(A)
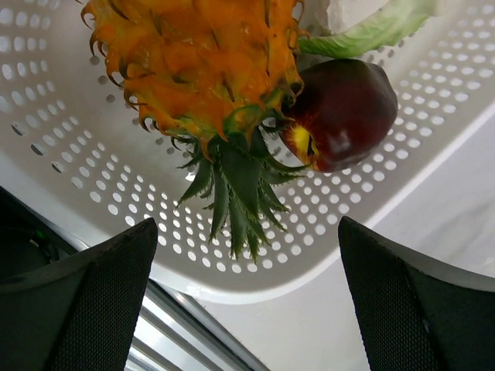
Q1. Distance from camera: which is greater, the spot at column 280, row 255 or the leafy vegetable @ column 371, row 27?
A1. My answer is the spot at column 280, row 255.

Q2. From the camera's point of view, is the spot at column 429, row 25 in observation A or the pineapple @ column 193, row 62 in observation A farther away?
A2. The spot at column 429, row 25 in observation A is more distant.

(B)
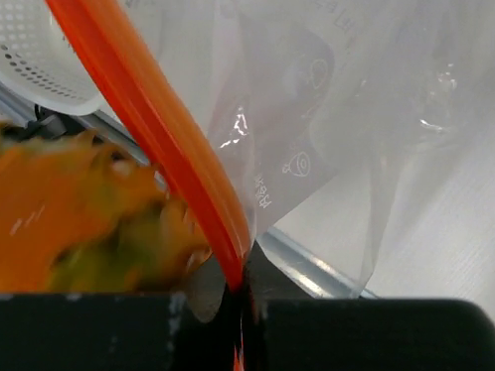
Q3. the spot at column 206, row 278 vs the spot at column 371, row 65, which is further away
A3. The spot at column 371, row 65 lies farther out.

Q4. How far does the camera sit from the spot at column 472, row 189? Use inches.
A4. Maybe 12.4 inches.

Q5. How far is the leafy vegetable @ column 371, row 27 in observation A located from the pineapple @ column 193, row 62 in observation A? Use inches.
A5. 4.3 inches

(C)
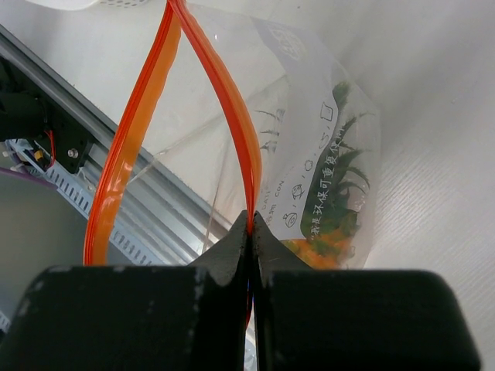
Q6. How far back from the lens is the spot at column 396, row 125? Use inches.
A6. Around 10.6 inches.

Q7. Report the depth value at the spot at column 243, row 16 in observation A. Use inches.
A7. About 4.2 inches from the camera.

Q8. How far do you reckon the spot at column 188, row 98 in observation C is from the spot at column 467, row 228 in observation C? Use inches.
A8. Estimated: 12.4 inches.

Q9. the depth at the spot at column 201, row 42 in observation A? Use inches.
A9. Looks like 4.3 inches.

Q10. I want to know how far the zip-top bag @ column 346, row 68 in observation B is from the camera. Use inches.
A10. Somewhere near 11.9 inches.

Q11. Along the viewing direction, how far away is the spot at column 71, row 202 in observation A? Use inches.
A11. Around 5.7 inches.

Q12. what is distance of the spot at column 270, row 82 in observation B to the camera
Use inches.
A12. Close to 12.2 inches.

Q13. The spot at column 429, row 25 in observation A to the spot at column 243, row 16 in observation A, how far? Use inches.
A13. 8.5 inches or so.

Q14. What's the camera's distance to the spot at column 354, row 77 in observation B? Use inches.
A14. Maybe 12.0 inches.

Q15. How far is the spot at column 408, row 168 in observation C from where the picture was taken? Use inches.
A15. Depth: 10.7 inches.

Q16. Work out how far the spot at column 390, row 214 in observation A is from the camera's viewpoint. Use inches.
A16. Somewhere near 12.9 inches.

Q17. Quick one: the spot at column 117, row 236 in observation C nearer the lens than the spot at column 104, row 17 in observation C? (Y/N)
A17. N

